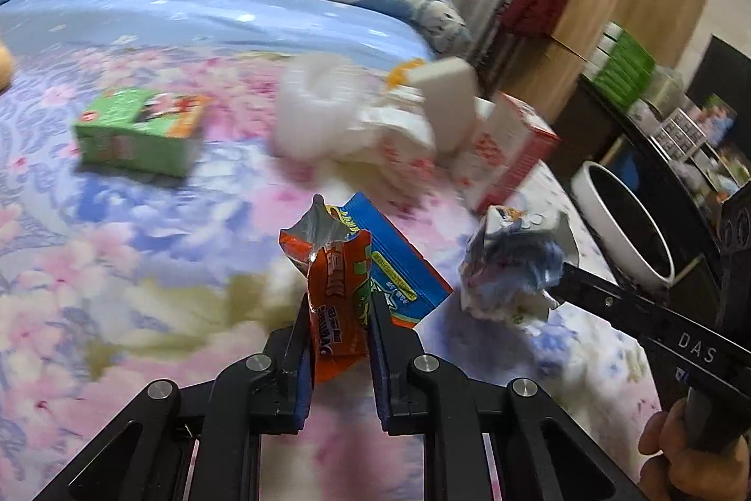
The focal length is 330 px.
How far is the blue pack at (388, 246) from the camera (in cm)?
14.0
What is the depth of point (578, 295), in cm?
12.7
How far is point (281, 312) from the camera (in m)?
0.15
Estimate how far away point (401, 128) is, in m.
0.18
